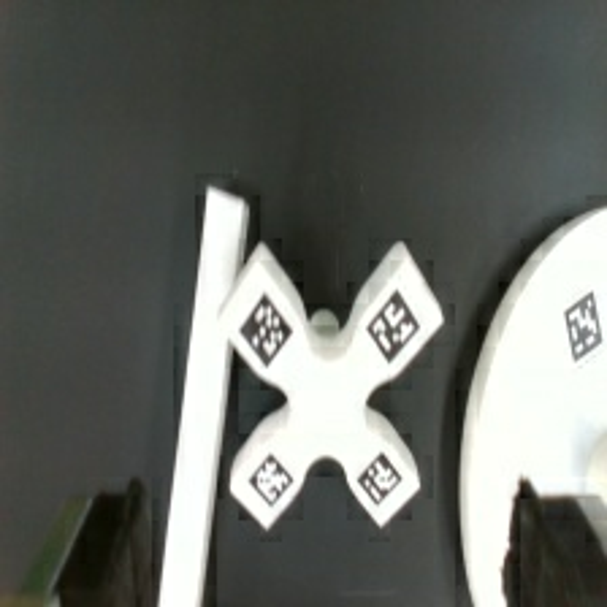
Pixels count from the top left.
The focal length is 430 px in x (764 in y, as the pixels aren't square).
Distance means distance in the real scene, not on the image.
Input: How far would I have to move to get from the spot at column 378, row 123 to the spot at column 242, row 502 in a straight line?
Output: Around 15.4cm
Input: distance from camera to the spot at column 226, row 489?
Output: Around 27.1cm
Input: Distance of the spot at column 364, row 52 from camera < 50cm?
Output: Yep
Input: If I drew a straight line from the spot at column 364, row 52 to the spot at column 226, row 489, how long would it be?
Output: Around 17.6cm
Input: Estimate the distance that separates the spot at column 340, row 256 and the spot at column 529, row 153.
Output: Around 12.5cm
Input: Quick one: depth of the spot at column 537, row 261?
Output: Around 26.1cm
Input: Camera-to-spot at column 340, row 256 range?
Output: Around 26.9cm
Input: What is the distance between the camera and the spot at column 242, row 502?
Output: Around 25.4cm
